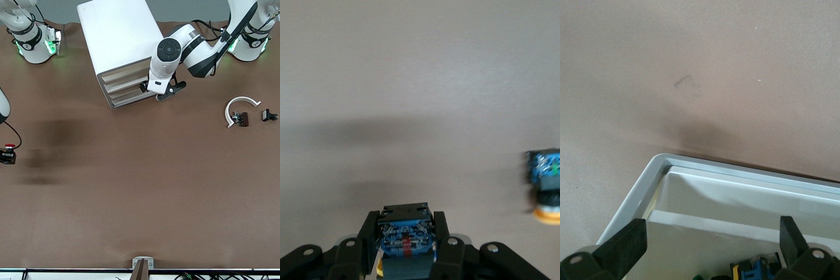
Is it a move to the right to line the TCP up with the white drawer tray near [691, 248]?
No.
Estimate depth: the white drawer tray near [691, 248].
Depth: 7 inches.
